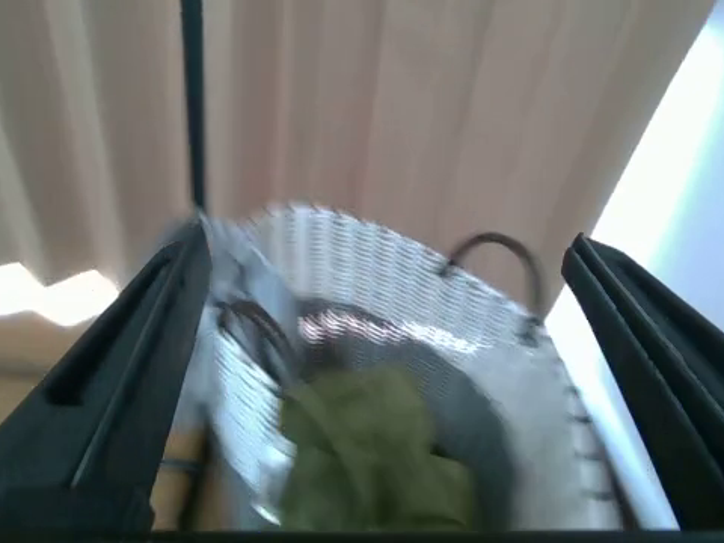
- Would you say the surface at <423, 208> is behind the surface at <684, 128>, depth-wise, from the camera's view?
- yes
- How far is the surface at <417, 181> from where the picture was taken?
- The surface at <417, 181> sits about 99.8 cm away.
- Estimate depth: the surface at <11, 174>.
- 84.5 cm from the camera.
- How far does the surface at <11, 174> sit from the surface at <585, 150>?
- It comes to 105.9 cm.
- Which is the more faraway one, the surface at <21, 29> or the surface at <585, 150>?
- The more distant is the surface at <585, 150>.
- depth from camera for the surface at <109, 76>
- Somewhere near 78.5 cm.
